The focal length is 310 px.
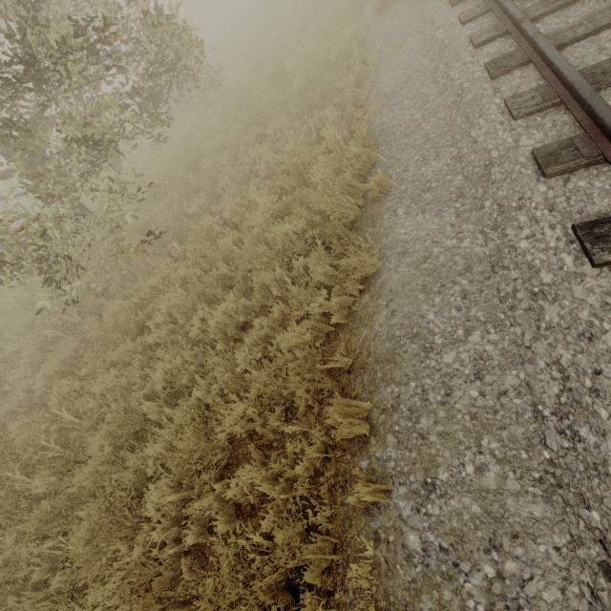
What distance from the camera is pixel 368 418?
2668 mm

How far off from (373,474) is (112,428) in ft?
11.3

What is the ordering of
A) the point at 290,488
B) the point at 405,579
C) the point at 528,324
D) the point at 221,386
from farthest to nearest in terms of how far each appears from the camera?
the point at 221,386 → the point at 290,488 → the point at 528,324 → the point at 405,579

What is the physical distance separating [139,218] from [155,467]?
641 cm

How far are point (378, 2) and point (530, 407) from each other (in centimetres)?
999

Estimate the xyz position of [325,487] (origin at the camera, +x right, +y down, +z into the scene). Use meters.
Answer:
(0.18, 1.65, 2.77)

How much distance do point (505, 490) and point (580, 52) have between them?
15.2ft

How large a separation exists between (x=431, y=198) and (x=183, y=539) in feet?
14.5

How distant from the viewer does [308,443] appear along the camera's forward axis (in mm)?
3127

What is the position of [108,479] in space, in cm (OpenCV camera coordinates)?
(-243, 214, 376)

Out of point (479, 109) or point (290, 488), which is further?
point (479, 109)

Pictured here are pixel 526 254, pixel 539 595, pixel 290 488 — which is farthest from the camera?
pixel 290 488

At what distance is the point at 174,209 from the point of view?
7.78m

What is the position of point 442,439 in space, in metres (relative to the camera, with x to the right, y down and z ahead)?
(0.96, 0.94, 2.15)

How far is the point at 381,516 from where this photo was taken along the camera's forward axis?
2162mm

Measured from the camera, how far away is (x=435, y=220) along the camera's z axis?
3.24m

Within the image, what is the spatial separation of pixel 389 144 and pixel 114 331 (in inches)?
215

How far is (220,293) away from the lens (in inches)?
180

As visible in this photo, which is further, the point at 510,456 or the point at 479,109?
the point at 479,109

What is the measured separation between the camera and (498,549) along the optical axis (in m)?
1.73

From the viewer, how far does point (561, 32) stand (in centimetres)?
363

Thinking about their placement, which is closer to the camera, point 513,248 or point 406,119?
point 513,248

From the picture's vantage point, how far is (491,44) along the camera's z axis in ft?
14.1
